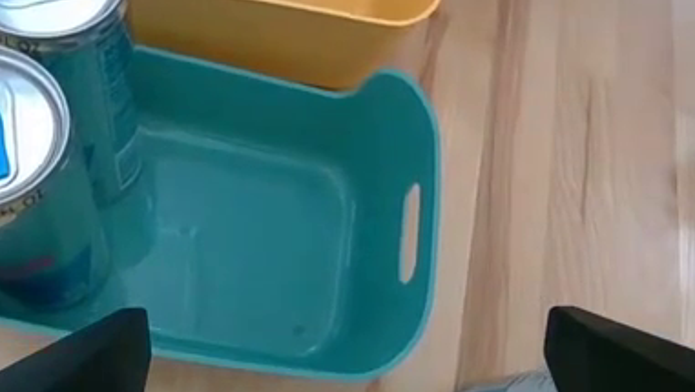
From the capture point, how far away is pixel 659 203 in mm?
410

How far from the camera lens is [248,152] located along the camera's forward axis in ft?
1.08

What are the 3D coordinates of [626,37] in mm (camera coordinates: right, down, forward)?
(205, -117, 463)

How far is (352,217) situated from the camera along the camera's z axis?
13.04 inches

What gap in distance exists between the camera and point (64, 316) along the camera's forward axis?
0.26 metres

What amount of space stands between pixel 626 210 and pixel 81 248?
335 millimetres

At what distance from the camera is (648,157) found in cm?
42.2

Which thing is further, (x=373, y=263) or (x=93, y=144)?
(x=373, y=263)

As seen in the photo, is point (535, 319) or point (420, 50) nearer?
point (535, 319)

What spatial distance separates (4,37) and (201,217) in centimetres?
14.9

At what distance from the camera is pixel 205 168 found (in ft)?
1.05

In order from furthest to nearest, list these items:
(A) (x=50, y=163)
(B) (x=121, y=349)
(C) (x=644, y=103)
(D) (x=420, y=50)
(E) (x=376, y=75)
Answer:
(C) (x=644, y=103), (D) (x=420, y=50), (E) (x=376, y=75), (A) (x=50, y=163), (B) (x=121, y=349)

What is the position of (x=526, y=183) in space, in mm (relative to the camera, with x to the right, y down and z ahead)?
(111, -7, 383)

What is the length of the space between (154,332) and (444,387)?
154 millimetres

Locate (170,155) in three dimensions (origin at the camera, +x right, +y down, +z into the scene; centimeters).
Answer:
(-9.7, -2.2, 31.7)

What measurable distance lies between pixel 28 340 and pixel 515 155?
301 mm

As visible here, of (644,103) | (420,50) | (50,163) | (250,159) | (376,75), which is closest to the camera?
(50,163)

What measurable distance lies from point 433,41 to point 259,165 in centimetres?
15.6

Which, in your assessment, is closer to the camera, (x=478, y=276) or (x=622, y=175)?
(x=478, y=276)

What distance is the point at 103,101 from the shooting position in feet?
0.71

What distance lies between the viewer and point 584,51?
444 mm

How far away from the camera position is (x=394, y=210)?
0.29m

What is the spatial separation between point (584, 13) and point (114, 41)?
1.224 ft
